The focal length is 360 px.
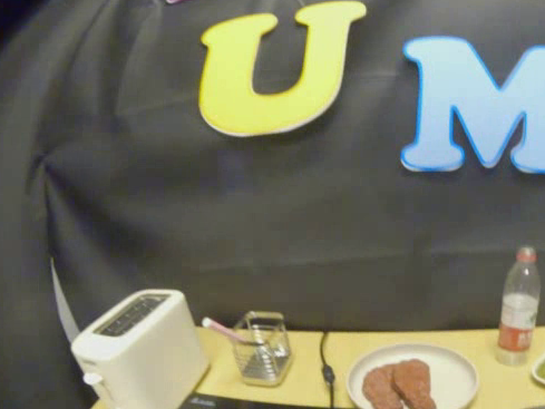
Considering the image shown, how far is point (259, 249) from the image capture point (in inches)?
28.82

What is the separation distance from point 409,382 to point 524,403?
0.187 m

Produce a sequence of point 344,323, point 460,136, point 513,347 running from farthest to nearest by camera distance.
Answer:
point 344,323
point 460,136
point 513,347

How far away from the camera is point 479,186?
1.833 feet

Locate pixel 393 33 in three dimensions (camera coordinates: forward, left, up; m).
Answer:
(0.599, -0.183, 0.381)

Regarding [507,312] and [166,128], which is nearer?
[507,312]

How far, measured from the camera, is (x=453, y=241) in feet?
1.952

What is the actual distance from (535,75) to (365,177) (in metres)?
0.392

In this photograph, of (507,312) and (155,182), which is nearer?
(507,312)

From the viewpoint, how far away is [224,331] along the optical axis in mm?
535

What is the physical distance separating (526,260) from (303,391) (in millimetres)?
452

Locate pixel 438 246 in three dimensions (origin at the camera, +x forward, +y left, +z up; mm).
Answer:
(607, -308, -88)

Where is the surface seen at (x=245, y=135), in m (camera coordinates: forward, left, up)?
(0.704, 0.062, 0.152)

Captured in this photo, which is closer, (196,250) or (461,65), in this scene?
(461,65)

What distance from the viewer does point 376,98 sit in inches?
24.13

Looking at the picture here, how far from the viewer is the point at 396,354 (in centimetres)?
54.5

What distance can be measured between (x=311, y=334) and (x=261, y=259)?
0.680ft

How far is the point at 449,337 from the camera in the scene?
59.0 centimetres

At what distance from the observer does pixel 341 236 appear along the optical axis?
670 mm

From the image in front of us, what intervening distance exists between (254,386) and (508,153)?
0.660 m

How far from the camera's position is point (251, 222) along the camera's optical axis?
728mm

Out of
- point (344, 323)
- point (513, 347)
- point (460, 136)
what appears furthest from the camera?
point (344, 323)

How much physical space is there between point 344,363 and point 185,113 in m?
0.656
